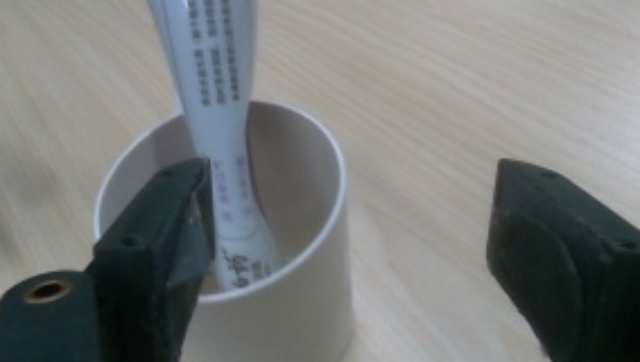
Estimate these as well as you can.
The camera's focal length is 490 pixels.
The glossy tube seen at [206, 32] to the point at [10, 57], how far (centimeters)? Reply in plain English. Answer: roughly 34.3cm
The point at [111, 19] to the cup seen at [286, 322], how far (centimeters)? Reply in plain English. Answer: roughly 35.3cm
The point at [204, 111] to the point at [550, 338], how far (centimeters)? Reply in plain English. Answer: roughly 9.9cm
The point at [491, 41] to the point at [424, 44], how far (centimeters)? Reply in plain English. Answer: roughly 4.5cm
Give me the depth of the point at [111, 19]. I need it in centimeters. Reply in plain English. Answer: 40.4cm from the camera.
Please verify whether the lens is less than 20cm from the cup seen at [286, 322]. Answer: Yes.
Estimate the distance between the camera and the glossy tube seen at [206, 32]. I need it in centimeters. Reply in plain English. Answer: It's about 12.7cm away.
